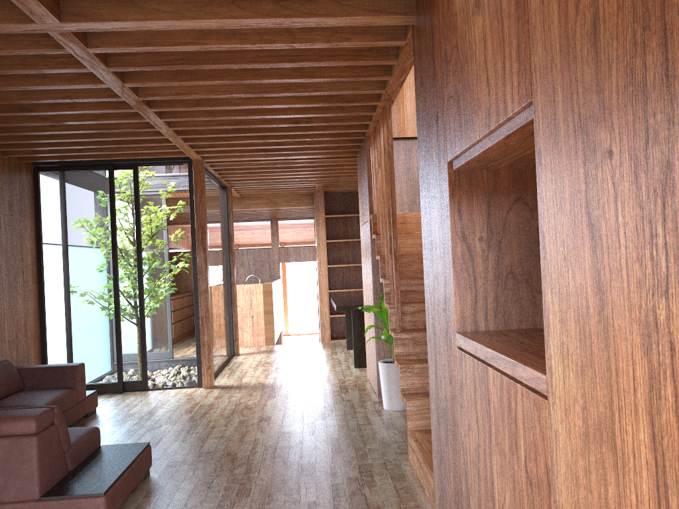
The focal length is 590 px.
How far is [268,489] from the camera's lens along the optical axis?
124 inches

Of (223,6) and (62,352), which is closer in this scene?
(223,6)

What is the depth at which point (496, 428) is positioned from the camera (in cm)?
176

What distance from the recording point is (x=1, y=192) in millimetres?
5192

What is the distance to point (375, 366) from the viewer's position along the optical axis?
5.20 meters

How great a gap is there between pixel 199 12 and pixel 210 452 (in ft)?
8.74

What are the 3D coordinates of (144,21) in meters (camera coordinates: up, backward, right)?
(1.04, -2.58, -0.90)

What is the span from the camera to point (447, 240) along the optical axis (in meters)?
2.27

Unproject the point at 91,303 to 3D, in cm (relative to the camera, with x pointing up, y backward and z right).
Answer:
(-45, -584, -256)

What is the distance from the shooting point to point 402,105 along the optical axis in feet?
26.6

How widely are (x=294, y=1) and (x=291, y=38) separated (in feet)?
1.02

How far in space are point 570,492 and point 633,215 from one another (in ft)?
2.11

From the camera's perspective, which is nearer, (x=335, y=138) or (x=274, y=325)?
(x=335, y=138)

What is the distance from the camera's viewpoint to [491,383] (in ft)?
5.87

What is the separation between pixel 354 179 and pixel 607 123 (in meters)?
6.94

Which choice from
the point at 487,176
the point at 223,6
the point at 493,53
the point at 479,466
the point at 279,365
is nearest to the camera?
the point at 493,53

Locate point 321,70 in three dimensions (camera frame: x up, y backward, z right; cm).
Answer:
(111, -349, -17)

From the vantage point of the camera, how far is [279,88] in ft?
12.3

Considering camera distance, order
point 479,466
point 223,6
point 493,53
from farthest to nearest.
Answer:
point 223,6 > point 479,466 > point 493,53

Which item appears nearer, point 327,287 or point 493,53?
point 493,53

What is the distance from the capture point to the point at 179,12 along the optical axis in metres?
2.58

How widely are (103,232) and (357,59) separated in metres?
3.72

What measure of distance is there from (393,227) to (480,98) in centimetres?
227
